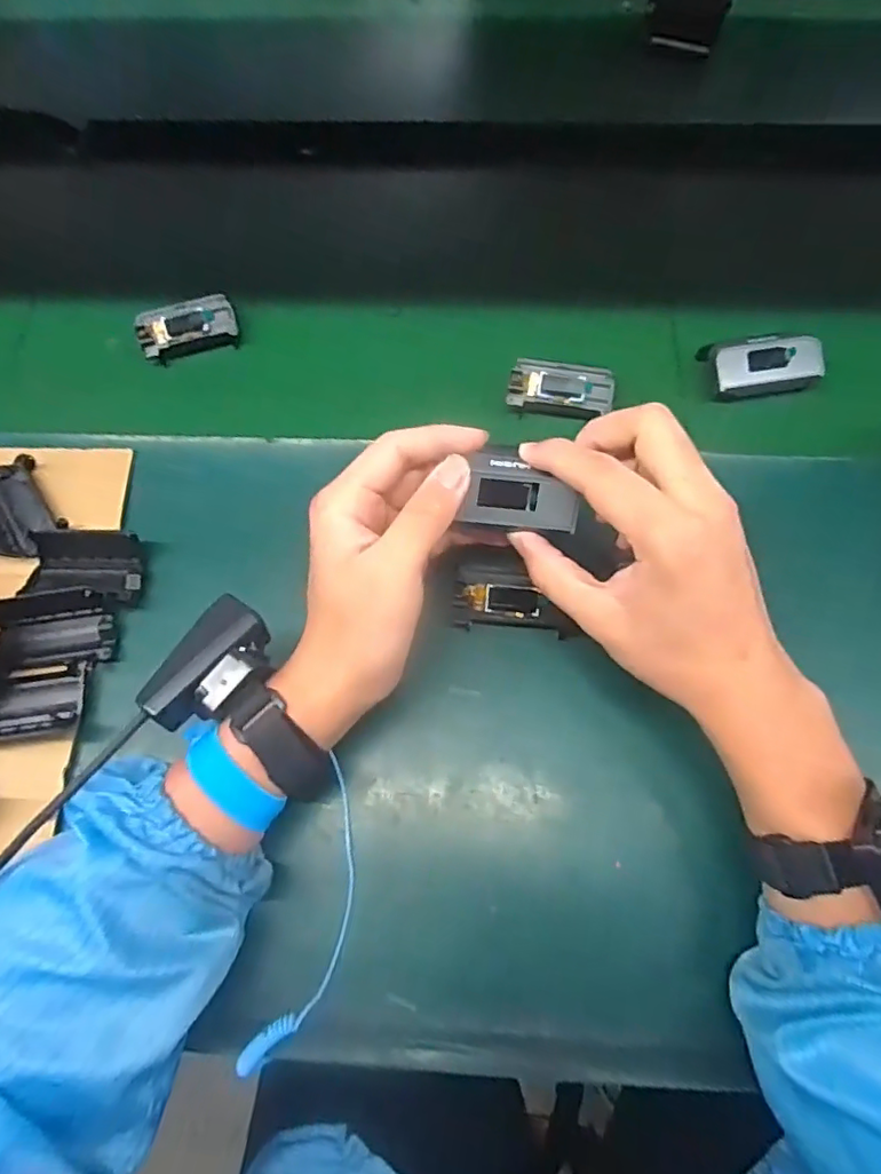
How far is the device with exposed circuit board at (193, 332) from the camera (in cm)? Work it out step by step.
Edge pixels: (137, 340), (236, 317)
Real size ≈ 7.6 cm
Size in pixels = sqrt((236 - 137)^2 + (340 - 317)^2) = 102 px
Focal length ≈ 650 px
Distance from the camera = focal length * real size / size in pixels = 650 * 7.6 / 102 = 48.4 cm
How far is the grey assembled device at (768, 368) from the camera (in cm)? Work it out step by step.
Edge pixels: (696, 360), (821, 342)
Real size ≈ 8.8 cm
Size in pixels = sqrt((821 - 696)^2 + (360 - 342)^2) = 126 px
Distance from the camera = focal length * real size / size in pixels = 650 * 8.8 / 126 = 45.4 cm
